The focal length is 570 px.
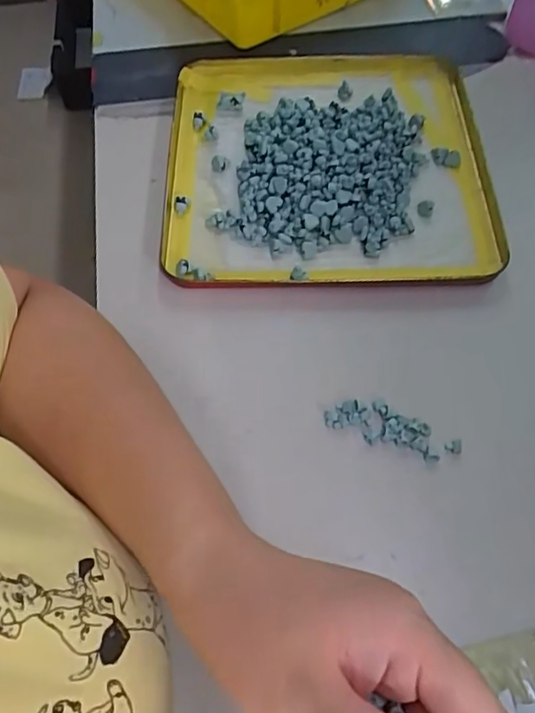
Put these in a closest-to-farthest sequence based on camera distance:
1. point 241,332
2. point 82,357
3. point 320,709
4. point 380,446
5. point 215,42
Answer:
1. point 320,709
2. point 82,357
3. point 380,446
4. point 241,332
5. point 215,42

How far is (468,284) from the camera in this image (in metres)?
0.39

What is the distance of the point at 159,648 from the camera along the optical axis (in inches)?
9.11

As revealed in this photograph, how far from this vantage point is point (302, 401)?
35.0 cm

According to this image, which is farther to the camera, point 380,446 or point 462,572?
point 380,446

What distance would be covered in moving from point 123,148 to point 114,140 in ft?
0.04

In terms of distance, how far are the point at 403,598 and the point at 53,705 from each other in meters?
0.12

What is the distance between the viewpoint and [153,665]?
0.22 meters

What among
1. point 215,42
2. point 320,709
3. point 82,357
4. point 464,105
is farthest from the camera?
point 215,42

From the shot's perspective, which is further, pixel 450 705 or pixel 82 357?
pixel 82 357

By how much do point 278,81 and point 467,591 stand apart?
0.44m

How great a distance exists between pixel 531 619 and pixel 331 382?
164 mm

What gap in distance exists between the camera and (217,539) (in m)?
0.21

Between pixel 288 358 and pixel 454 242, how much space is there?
0.491 feet

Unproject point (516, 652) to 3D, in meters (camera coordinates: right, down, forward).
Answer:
(0.122, 0.145, 0.279)

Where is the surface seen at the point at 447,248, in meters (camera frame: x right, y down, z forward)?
(0.126, -0.076, 0.401)

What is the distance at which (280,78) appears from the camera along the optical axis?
51.0cm

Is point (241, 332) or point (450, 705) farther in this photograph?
point (241, 332)

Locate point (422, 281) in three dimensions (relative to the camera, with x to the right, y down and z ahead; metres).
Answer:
(0.105, -0.050, 0.383)

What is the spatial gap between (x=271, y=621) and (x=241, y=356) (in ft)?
0.66

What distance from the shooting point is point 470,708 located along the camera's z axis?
0.17m

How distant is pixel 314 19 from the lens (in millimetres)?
552

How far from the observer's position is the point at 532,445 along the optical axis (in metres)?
0.34
